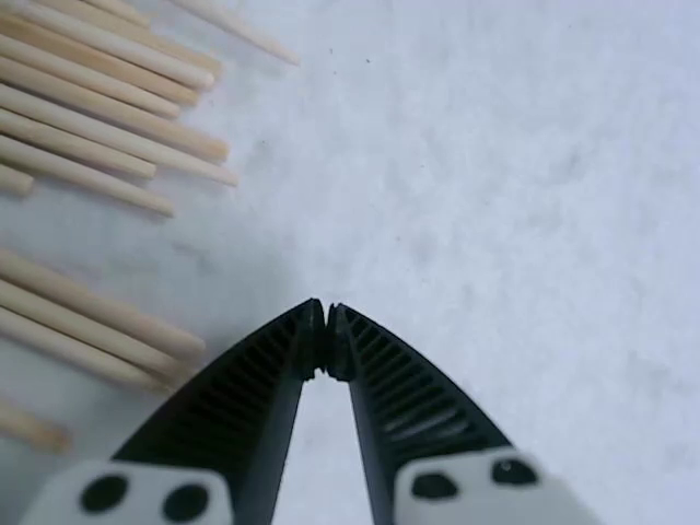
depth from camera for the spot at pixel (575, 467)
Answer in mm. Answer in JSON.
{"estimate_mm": 185}

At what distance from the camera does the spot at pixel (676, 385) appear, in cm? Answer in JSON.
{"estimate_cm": 20.2}

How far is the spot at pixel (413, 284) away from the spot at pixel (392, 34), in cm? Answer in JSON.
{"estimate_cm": 9.4}

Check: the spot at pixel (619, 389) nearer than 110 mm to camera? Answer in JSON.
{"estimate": false}

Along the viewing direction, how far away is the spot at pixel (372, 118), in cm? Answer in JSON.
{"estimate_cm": 18.0}

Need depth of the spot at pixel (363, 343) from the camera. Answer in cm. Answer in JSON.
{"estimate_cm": 11.7}

